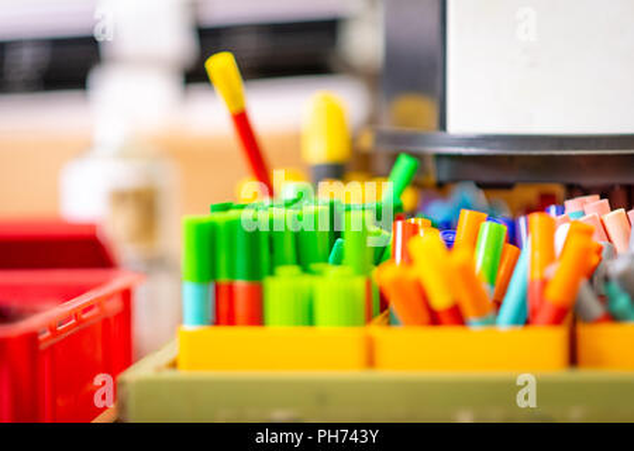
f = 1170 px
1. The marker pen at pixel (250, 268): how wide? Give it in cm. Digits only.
1.7
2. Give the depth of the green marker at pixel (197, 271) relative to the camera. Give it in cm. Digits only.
56.6
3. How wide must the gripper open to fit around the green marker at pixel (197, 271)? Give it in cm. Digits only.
1.5
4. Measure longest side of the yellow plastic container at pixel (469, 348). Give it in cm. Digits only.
9.1
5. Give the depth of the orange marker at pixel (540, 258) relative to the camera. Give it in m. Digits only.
0.563
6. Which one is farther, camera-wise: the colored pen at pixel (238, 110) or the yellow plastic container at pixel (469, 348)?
colored pen
